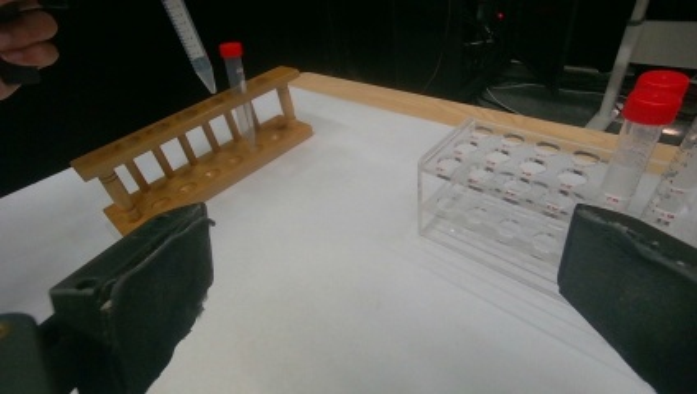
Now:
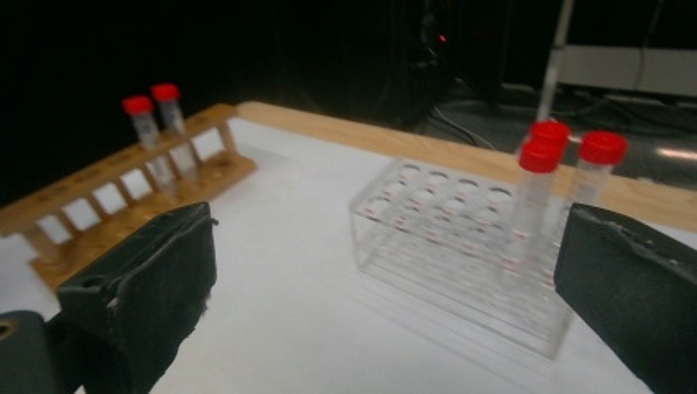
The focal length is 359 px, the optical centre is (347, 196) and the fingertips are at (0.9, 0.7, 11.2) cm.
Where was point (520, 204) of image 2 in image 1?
[616, 163]
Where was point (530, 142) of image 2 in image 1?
[638, 90]
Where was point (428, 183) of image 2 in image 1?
[503, 144]
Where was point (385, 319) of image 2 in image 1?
[449, 283]
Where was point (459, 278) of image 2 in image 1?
[531, 246]
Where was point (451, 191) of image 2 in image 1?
[529, 153]
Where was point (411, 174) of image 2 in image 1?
[484, 136]
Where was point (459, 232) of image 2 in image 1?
[539, 194]
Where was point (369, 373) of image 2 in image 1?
[432, 334]
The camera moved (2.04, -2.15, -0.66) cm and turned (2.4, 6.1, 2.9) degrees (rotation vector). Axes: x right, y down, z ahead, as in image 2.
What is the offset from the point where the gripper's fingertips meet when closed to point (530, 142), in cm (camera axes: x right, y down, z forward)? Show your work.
In image 1: (638, 90)
Lens distortion: small
Without the rotation = (638, 90) rotated by (-2.4, -6.1, -2.9) degrees = (572, 101)
Shift in x = 572 − 530 = 42 px
Pixels from centre = 572 − 347 = 225 px
Depth = (focal length × move right − pixels from centre × move ahead) / shift = (359 × 2.04 − 225 × (-0.66)) / 42 = (732.36 − (-148.5)) / 42 = 880.86 / 42 = 21.0 cm
Right of the camera = (x − centre x) × depth / focal length = (530 − 347) × 21.0 / 359 = 10.7 cm
Down from the camera = (y − centre y) × depth / focal length = (142 − 196) × 21.0 / 359 = -3.2 cm
From the fingertips = (right, down, depth) − fingertips = (10.7, -3.2, 21.0) − (0.9, 0.7, 11.2) = (9.8, -3.9, 9.8) cm
Would closing now pinch that exact spot? no
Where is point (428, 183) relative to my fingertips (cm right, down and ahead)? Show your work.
In image 1: (503, 144)
Lens distortion: small
Without the rotation = (503, 144) rotated by (-2.4, -6.1, -2.9) degrees = (456, 154)
Shift in y = 154 − 183 = -29 px
Pixels from centre = 154 − 196 = -42 px
Depth = (focal length × move down − pixels from centre × move ahead) / shift = (359 × (-2.15) − (-42) × (-0.66)) / (-29) = (-771.85 − 27.72) / (-29) = -799.57 / (-29) = 27.6 cm
Right of the camera = (x − centre x) × depth / focal length = (428 − 347) × 27.6 / 359 = 6.2 cm
Down from the camera = (y − centre y) × depth / focal length = (183 − 196) × 27.6 / 359 = -1.0 cm
From the fingertips = (right, down, depth) − fingertips = (6.2, -1.0, 27.6) − (0.9, 0.7, 11.2) = (5.3, -1.7, 16.4) cm
Would closing now pinch that exact spot? no
